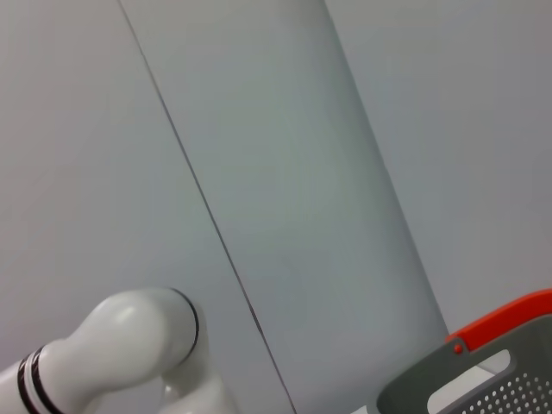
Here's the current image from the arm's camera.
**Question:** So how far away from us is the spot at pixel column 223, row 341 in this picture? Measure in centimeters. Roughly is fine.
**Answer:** 82

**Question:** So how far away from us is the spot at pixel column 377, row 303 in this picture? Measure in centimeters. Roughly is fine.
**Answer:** 87

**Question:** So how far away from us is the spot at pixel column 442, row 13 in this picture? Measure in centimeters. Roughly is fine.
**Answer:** 62

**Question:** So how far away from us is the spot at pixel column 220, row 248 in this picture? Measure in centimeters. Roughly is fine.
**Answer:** 80

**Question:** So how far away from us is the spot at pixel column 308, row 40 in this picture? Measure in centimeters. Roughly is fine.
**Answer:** 79

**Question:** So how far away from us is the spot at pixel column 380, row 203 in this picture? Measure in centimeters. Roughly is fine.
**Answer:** 85

